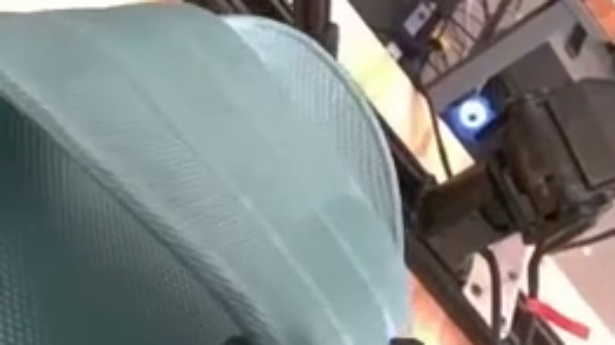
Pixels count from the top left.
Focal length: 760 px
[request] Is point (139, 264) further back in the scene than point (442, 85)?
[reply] No.
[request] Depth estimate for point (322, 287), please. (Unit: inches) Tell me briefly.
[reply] Point (322, 287) sits about 4.7 inches away.
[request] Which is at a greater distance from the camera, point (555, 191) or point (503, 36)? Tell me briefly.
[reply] point (503, 36)
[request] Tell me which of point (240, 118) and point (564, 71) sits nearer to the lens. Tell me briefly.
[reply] Pretty sure it's point (240, 118).
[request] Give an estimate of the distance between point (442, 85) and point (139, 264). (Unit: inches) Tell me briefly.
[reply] Looks like 59.2 inches.
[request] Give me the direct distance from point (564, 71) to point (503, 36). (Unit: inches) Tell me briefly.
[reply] About 24.3 inches, straight-line.
